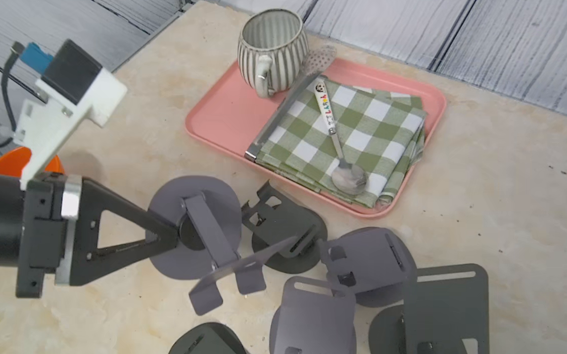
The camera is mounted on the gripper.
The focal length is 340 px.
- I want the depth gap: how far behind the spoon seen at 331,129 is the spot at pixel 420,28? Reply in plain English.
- That's about 0.084 metres.
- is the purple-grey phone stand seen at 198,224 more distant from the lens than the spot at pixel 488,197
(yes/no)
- No.
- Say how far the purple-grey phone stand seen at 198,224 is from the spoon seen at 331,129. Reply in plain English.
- Approximately 0.256 metres.
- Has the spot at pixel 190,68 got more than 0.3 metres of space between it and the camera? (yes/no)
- Yes.
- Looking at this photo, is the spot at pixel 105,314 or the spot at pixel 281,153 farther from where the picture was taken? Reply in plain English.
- Probably the spot at pixel 281,153.
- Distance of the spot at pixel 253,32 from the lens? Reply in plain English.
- Close to 0.500 metres.
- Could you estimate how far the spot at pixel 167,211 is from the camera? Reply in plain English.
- I'd estimate 0.253 metres.
